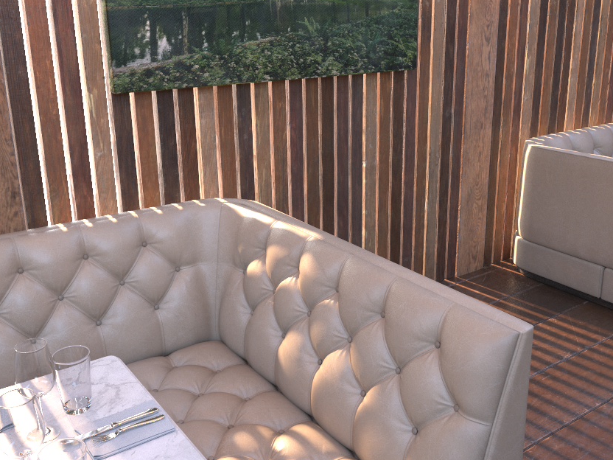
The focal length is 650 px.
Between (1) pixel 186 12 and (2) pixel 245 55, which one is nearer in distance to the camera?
(1) pixel 186 12

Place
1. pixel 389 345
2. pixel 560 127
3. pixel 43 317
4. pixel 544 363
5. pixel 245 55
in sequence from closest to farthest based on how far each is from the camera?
pixel 389 345 < pixel 43 317 < pixel 245 55 < pixel 544 363 < pixel 560 127

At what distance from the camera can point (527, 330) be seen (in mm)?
1700

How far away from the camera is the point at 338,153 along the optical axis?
3413 mm

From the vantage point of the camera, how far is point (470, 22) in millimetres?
3695

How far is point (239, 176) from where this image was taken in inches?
123

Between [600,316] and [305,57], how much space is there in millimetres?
2179

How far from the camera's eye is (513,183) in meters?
4.30

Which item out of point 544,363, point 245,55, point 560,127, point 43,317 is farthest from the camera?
point 560,127

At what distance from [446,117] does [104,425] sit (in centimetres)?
276

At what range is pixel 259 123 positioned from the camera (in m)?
3.10

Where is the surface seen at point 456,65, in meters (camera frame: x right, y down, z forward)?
(0.87, -0.95, 3.73)

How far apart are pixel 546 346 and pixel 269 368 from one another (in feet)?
5.22

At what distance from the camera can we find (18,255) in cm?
246

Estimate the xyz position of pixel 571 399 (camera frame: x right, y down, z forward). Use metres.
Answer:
(1.17, 0.75, 2.90)

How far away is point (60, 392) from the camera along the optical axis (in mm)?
1689

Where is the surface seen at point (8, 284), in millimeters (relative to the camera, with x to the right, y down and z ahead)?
(-1092, 197, 2424)

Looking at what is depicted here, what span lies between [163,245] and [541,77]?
2784mm

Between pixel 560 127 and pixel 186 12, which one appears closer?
pixel 186 12

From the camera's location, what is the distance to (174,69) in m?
2.72

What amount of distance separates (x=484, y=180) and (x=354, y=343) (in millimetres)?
2333

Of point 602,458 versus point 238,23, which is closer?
point 602,458

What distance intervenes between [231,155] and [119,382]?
4.76ft
